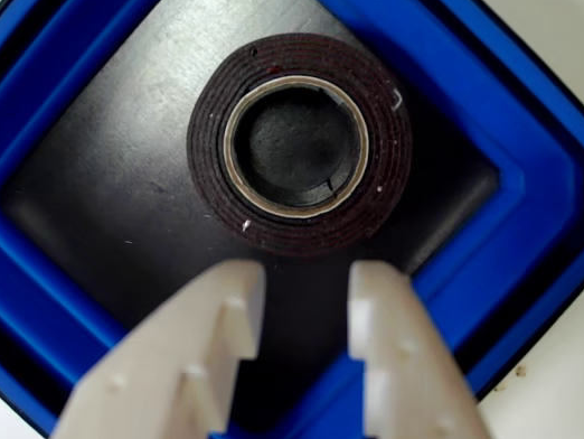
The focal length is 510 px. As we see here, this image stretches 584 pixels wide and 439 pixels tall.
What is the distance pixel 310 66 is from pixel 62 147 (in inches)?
3.38

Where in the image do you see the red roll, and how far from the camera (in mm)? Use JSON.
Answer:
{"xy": [299, 146], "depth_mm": 150}

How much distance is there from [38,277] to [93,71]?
7.2 centimetres

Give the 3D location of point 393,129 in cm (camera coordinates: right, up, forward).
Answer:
(2.7, 2.4, 13.2)

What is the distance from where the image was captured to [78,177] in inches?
6.12

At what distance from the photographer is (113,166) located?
0.155 m

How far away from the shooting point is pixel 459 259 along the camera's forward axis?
0.156 meters

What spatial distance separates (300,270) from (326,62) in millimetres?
65

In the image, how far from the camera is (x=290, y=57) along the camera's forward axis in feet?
0.424

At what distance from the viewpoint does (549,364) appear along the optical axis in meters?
0.170

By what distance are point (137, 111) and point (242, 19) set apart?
0.044 metres

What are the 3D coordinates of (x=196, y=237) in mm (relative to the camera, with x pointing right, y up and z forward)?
(-30, -6, 159)

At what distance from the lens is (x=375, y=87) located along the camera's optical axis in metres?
0.130

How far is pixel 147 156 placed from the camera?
0.155m

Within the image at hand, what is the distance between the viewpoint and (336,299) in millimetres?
162
